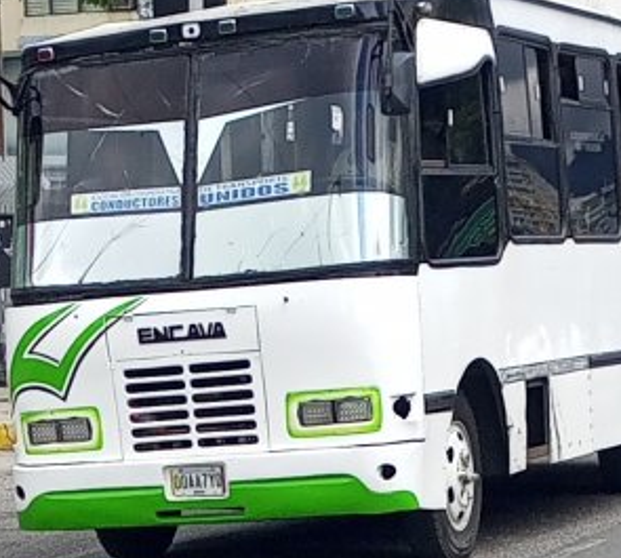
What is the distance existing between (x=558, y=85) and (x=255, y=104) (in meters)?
2.73

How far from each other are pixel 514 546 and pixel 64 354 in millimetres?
3031

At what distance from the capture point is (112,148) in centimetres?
1113

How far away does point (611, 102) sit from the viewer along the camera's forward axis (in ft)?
45.4

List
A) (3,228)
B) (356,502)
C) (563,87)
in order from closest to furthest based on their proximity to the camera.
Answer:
(356,502) < (563,87) < (3,228)

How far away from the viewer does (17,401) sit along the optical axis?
1114cm

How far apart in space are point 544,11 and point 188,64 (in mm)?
2689

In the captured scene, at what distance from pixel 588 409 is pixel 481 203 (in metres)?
2.30

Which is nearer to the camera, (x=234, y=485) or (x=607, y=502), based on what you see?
(x=234, y=485)

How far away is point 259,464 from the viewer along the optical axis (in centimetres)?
1060

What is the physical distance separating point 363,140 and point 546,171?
2.28m

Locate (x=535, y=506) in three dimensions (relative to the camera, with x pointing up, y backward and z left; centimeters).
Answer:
(-154, -1440, -153)

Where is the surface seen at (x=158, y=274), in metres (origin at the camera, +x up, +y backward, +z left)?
(0.02, -10.85, 0.78)

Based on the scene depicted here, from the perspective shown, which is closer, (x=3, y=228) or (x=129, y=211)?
(x=129, y=211)

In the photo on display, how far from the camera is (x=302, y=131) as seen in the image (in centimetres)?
1073

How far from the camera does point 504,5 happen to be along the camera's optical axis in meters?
12.1

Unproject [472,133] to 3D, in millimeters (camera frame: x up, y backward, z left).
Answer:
(782, -11398, -872)

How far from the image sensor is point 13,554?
40.8ft

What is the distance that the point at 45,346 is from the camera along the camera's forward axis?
433 inches

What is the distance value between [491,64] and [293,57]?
135cm

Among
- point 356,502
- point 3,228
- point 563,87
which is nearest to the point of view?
point 356,502

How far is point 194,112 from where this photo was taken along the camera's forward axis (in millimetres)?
10993
